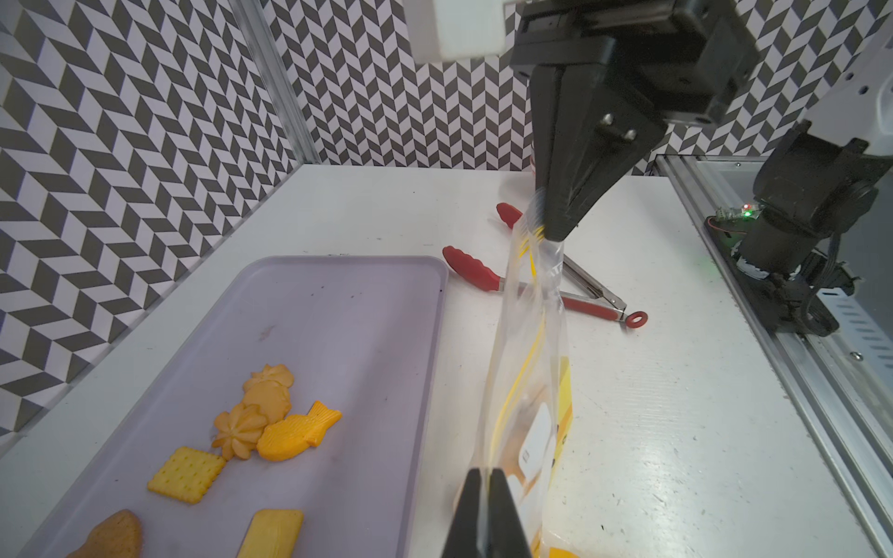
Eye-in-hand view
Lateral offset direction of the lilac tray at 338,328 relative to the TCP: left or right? left
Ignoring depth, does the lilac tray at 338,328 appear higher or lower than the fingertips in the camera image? higher
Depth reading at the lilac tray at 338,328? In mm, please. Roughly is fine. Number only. 352
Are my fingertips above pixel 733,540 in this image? yes
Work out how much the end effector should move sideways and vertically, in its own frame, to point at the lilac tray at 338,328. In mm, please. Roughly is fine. left 140, down 107
